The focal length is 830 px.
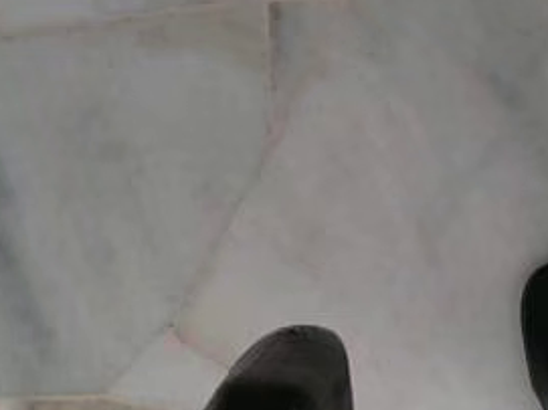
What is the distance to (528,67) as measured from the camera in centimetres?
63.5

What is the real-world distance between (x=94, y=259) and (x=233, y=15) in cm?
24.1

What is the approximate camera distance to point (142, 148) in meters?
0.733

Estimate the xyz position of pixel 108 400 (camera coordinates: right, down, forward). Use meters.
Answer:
(-0.144, 0.173, 0.738)

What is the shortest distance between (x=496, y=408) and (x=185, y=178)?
323mm

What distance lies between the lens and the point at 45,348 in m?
0.759

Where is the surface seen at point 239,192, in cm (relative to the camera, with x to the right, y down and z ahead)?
(-2.7, -0.9, 70.4)

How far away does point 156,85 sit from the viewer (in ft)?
2.394

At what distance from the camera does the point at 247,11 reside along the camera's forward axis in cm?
70.6

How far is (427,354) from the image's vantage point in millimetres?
650

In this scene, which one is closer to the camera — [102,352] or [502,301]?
[502,301]

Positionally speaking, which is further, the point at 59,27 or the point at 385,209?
the point at 59,27

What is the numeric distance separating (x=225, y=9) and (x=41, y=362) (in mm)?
348

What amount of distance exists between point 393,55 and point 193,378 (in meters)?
0.318

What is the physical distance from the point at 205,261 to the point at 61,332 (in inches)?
5.91

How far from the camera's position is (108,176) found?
0.743 m

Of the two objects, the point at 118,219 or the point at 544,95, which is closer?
the point at 544,95

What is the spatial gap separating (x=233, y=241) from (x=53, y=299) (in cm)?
17.6

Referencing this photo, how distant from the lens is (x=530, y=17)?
2.086 feet

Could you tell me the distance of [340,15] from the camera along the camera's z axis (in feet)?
2.236

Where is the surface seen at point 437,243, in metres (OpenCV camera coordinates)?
(0.131, 0.031, 0.651)
